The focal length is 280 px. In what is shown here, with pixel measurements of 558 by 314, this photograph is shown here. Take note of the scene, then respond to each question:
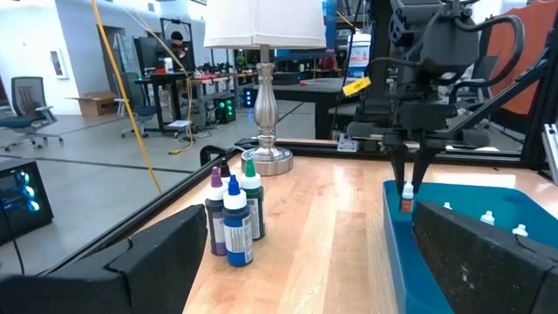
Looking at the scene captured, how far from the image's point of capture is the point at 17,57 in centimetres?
477.8

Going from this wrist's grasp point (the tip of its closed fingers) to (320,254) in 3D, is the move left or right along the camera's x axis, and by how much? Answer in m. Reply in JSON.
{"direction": "right", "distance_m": 0.042}

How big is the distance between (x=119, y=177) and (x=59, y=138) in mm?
1827

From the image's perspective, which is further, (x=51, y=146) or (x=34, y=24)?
(x=34, y=24)

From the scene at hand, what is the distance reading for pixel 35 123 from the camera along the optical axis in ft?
11.99

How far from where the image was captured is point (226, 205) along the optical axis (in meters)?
0.33

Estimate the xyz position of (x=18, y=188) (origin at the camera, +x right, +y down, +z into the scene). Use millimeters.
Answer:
(-1731, 191, 1841)

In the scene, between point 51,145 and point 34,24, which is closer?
point 51,145

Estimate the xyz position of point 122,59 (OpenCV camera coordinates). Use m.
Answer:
(-2.808, -1.769, 4.950)

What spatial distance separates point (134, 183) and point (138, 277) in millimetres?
2803

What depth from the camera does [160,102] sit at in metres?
3.85

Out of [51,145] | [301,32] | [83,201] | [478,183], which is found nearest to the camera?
[301,32]

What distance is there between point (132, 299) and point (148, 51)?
409.1cm

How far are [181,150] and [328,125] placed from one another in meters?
2.64

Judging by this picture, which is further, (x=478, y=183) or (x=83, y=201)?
(x=83, y=201)

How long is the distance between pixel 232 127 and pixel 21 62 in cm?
400.0

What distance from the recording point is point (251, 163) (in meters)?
0.40

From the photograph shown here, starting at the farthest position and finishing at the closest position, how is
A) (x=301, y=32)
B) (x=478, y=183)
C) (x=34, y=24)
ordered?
(x=34, y=24) > (x=478, y=183) > (x=301, y=32)

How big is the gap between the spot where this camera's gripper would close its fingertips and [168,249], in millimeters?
53

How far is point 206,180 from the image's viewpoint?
2.009 feet

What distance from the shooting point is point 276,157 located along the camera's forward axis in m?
0.65

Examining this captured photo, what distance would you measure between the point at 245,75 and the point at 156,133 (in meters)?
1.67

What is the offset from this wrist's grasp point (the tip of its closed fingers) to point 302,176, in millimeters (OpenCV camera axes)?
(36, 18, 513)

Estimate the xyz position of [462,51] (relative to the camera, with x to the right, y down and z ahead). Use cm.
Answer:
(18.5, -11.1, 28.5)

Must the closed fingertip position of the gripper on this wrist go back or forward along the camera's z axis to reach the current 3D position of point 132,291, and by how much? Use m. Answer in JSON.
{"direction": "back", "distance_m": 0.047}

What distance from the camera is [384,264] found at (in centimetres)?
35.1

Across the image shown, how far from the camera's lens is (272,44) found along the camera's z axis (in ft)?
1.59
